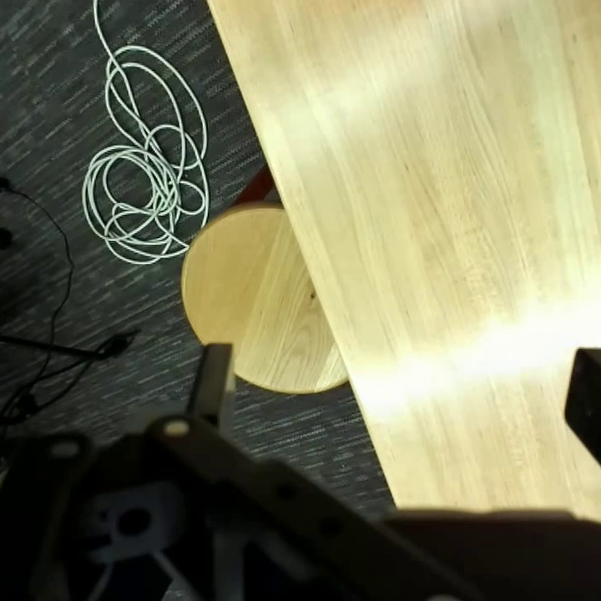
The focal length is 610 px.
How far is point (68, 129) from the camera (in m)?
1.710
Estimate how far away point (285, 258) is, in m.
0.916
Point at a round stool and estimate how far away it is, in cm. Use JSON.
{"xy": [251, 303], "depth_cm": 97.2}
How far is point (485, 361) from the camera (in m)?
0.542
